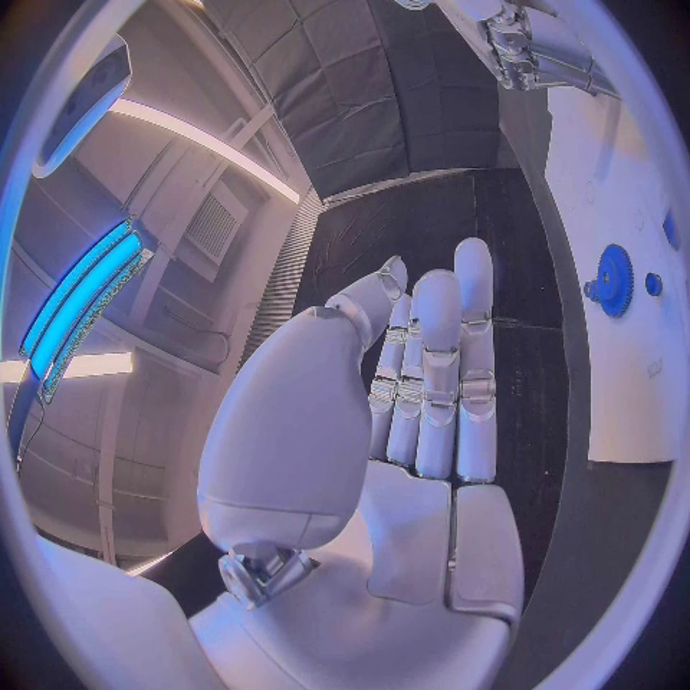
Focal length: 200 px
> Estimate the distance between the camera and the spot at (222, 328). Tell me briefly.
5.0ft.
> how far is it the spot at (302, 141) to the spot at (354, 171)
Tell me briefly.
I get 1.4ft.
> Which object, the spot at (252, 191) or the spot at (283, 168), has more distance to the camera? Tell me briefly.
That's the spot at (283, 168).
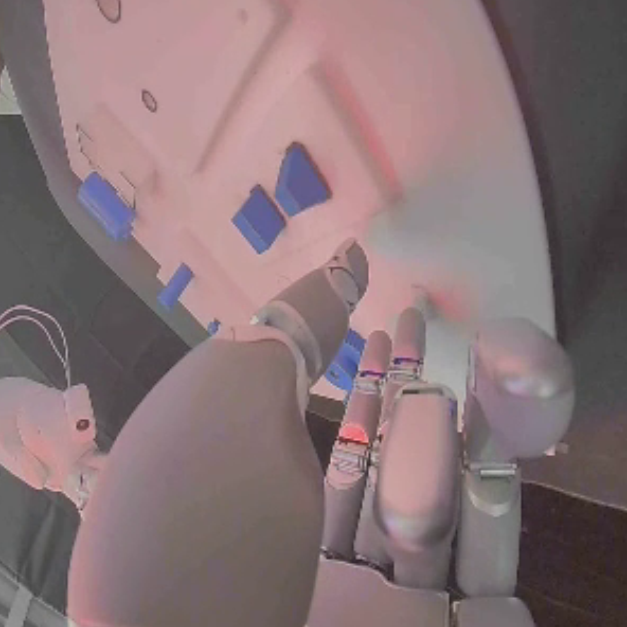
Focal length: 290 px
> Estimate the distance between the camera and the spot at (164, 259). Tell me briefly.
1.1ft.
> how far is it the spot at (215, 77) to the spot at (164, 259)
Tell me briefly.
I get 0.9ft.
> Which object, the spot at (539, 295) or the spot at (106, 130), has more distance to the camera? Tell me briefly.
That's the spot at (106, 130).
